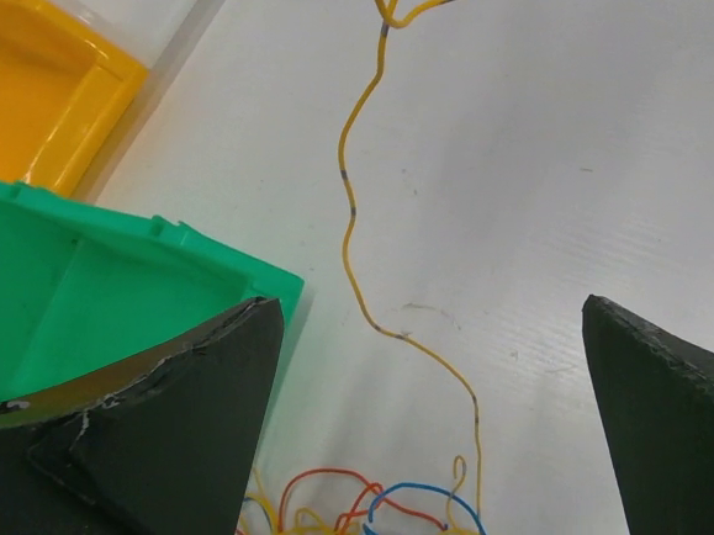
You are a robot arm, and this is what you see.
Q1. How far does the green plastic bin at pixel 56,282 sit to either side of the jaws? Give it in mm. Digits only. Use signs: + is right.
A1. -232

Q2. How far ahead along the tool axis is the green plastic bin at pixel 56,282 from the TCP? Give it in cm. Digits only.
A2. 11.1

